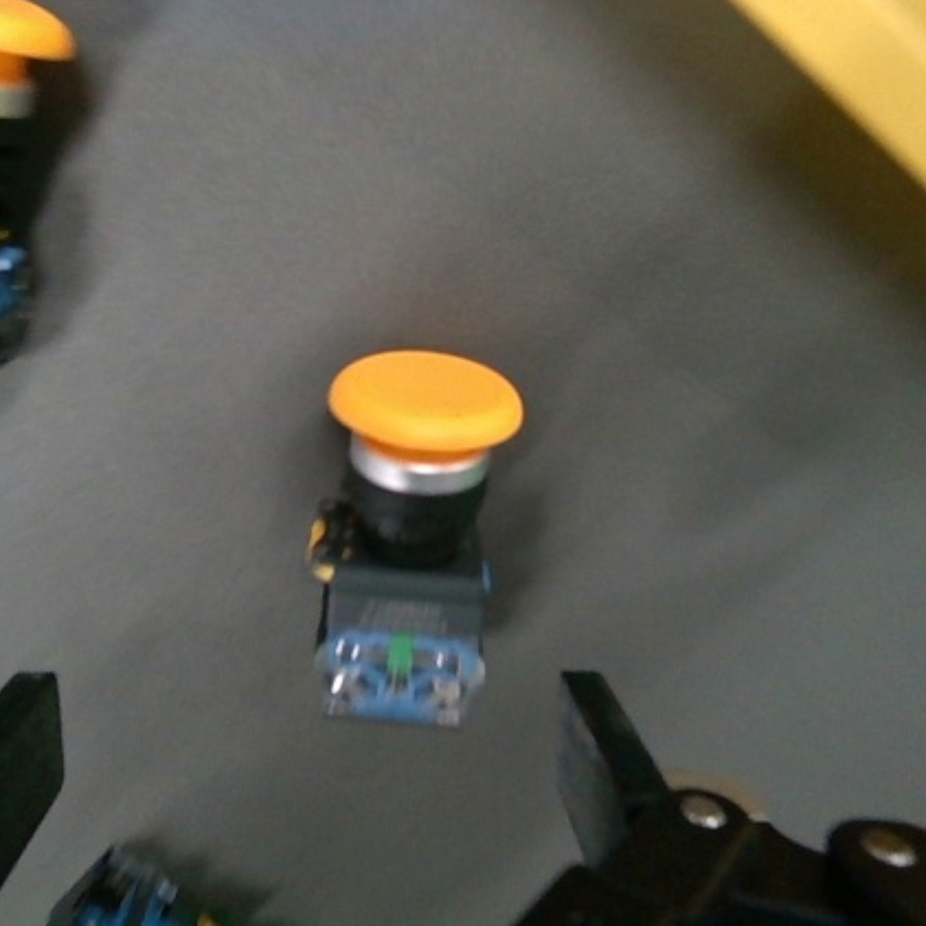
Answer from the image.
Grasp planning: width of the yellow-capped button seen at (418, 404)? 3.8 cm
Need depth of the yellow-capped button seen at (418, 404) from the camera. 16.3 cm
